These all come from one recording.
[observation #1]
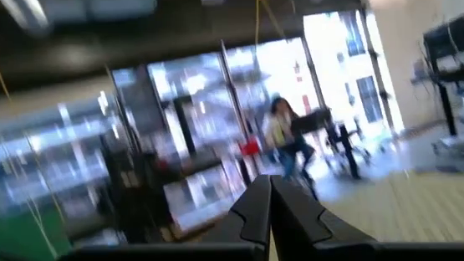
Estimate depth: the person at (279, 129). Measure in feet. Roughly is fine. The depth is 9 feet.
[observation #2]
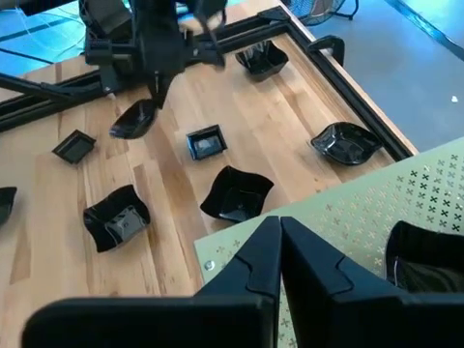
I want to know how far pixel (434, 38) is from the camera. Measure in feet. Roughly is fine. It's 6 feet away.
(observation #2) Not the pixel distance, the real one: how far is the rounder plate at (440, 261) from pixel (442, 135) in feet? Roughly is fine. About 5 feet apart.
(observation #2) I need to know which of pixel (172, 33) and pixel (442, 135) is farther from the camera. Pixel (442, 135) is farther.
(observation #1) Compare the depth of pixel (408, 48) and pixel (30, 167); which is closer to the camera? Pixel (30, 167).
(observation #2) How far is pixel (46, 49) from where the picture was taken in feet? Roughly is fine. Pixel (46, 49) sits about 8 feet away.
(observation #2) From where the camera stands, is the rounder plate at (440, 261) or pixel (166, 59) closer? Looks like the rounder plate at (440, 261).
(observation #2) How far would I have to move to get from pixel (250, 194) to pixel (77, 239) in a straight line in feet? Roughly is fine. My estimate is 1 foot.
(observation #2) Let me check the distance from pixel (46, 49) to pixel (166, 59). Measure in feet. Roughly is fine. Somewhere around 9 feet.
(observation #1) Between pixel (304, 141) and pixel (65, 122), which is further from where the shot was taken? It would be pixel (65, 122).
